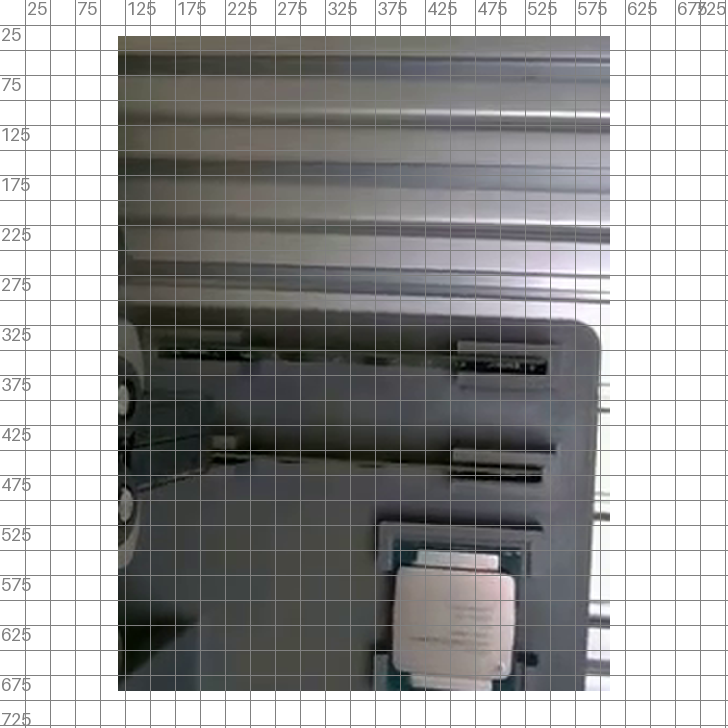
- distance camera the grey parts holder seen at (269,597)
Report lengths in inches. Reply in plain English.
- From where the picture was taken, the grey parts holder seen at (269,597) is about 12.4 inches away.
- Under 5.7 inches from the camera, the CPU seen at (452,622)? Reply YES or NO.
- NO
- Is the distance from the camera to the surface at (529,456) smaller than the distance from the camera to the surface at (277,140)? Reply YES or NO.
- YES
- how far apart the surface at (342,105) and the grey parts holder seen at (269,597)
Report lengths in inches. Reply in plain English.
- From the surface at (342,105) to the grey parts holder seen at (269,597) it is 7.3 inches.
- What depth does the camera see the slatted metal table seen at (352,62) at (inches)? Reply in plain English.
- The distance from the camera to the slatted metal table seen at (352,62) is 12.4 inches.
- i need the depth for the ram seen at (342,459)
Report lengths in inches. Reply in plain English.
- Measured from the camera, the ram seen at (342,459) is 12.0 inches away.
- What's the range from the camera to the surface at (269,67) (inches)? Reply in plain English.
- By my estimate, the surface at (269,67) is 12.6 inches from the camera.
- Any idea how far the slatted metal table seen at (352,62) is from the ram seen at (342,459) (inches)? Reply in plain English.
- The distance separating the slatted metal table seen at (352,62) and the ram seen at (342,459) is roughly 5.8 inches.
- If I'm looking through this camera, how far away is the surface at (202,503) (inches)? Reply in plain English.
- The estimated depth of the surface at (202,503) from the camera is 12.6 inches.
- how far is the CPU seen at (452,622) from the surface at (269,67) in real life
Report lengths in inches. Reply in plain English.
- A string stretched from the surface at (269,67) to the CPU seen at (452,622) would measure 8.4 inches.
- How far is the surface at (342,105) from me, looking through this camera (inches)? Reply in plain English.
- Looking through the camera, the surface at (342,105) is about 12.5 inches away.
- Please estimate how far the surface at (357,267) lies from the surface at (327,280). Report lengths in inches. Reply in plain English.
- The segment joining the surface at (357,267) and the surface at (327,280) has a length of 0.5 inches.
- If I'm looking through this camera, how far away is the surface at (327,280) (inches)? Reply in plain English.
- The surface at (327,280) sits 12.5 inches from the camera.
